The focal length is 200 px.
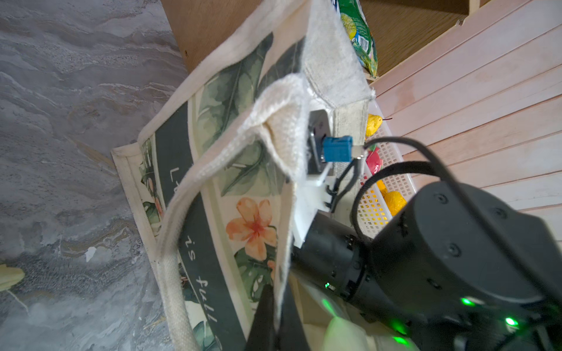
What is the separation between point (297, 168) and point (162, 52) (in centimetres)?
34.5

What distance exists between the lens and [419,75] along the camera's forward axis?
1.761ft

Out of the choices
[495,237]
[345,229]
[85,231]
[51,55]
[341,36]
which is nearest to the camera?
[495,237]

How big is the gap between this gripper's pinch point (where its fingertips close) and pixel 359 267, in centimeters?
8.9

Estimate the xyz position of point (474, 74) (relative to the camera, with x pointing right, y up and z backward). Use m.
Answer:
(0.473, 0.237, -0.468)

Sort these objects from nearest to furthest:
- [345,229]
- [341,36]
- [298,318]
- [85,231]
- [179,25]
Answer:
[298,318]
[341,36]
[345,229]
[85,231]
[179,25]

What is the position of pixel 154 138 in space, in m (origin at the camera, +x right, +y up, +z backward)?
(-0.098, 0.032, -0.159)

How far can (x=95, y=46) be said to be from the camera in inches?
9.79

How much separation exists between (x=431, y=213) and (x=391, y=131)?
599mm

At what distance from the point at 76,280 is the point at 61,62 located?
0.22m

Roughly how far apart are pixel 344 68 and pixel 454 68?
543 millimetres

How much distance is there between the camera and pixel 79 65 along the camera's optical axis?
23.3 centimetres

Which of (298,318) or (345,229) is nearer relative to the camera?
(298,318)

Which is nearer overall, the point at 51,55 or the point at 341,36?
the point at 341,36

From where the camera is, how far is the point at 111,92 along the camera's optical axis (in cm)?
24.6

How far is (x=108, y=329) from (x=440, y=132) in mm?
741

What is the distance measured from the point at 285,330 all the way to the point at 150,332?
0.22m

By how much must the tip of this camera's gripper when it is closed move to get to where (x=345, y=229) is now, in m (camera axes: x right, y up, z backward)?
(0.062, 0.012, -0.076)

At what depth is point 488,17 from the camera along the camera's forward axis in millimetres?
437

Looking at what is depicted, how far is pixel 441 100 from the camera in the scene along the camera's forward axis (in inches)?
20.33

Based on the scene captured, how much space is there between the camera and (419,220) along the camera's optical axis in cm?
10.0

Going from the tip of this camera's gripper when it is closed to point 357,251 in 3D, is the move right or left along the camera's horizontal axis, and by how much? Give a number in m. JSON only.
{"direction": "right", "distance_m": 0.067}

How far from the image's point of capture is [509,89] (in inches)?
17.27

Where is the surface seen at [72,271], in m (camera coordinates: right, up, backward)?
(-0.190, -0.079, -0.185)

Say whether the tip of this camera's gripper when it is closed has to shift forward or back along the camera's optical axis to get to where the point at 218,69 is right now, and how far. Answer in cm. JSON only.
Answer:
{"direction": "forward", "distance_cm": 1.8}

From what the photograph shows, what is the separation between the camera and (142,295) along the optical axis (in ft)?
0.69

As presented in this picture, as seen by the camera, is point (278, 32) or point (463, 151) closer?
point (278, 32)
